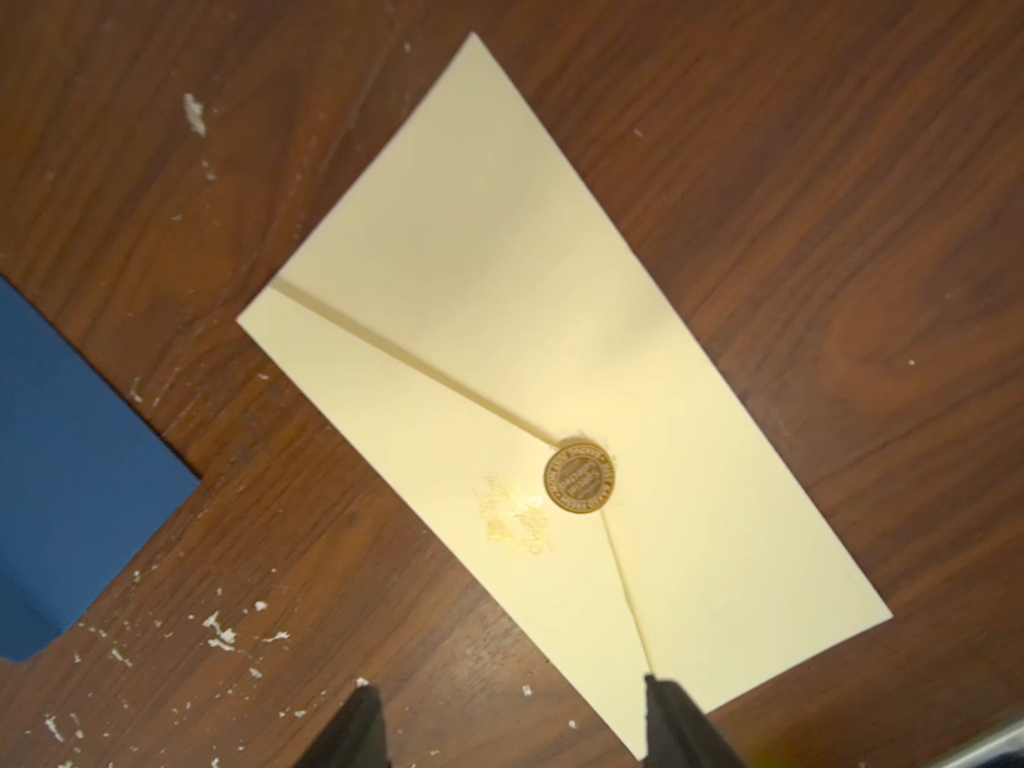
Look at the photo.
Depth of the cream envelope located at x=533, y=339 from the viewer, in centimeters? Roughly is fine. 16 cm.
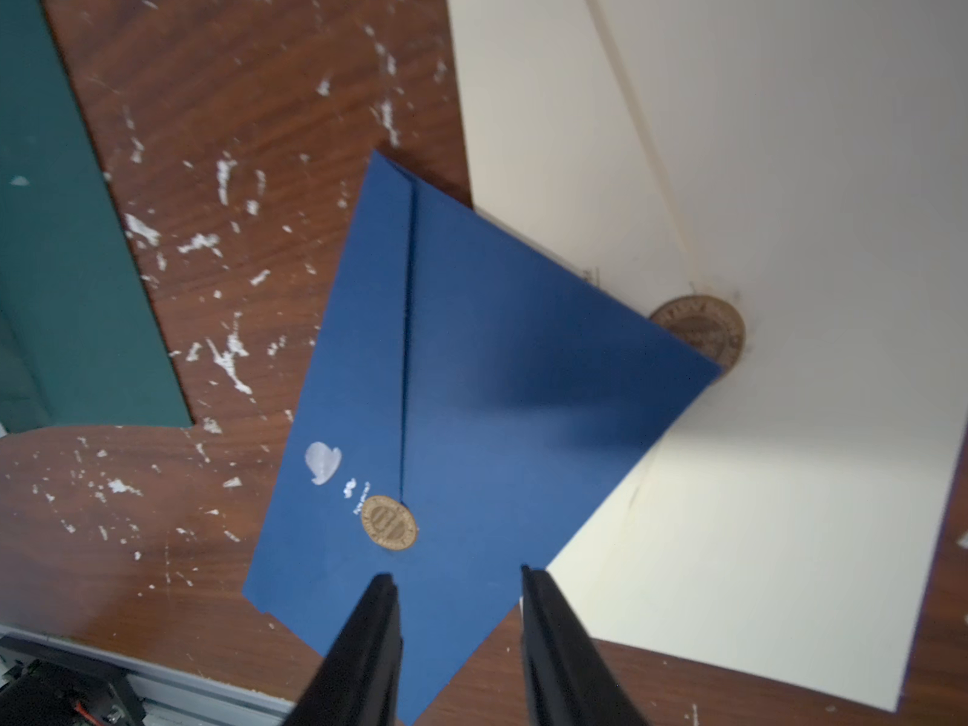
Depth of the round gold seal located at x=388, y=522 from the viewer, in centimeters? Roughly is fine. 16 cm.
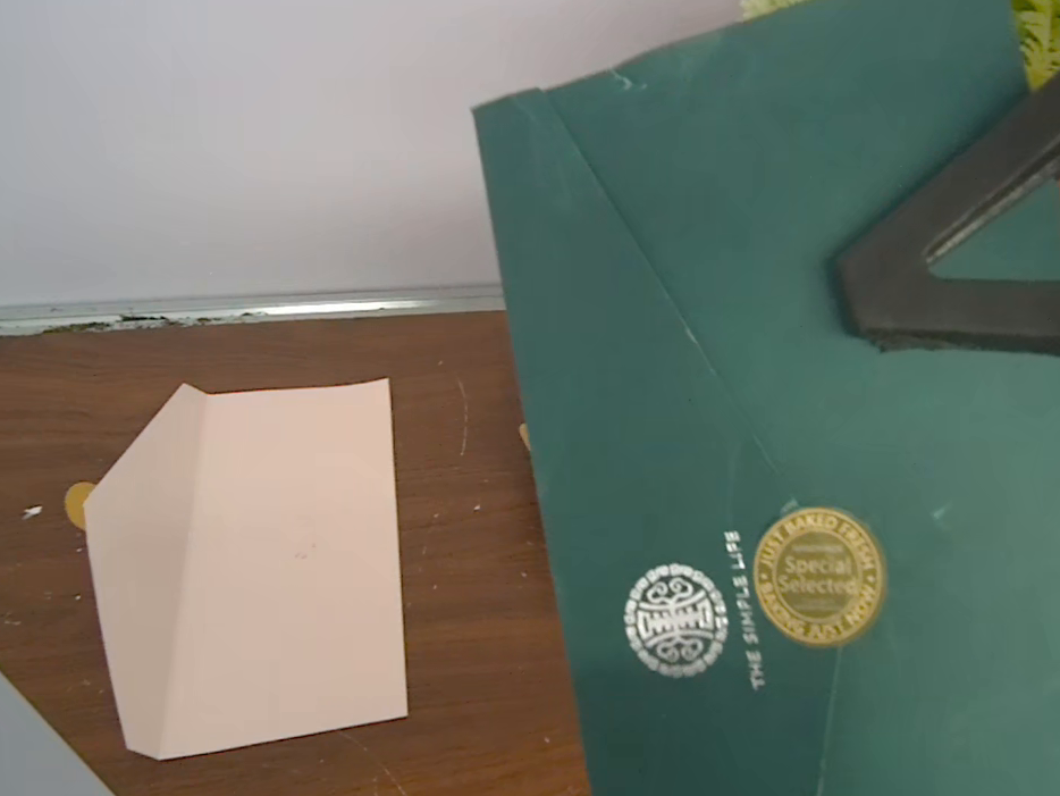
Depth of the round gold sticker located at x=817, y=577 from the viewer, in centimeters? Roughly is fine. 15 cm.
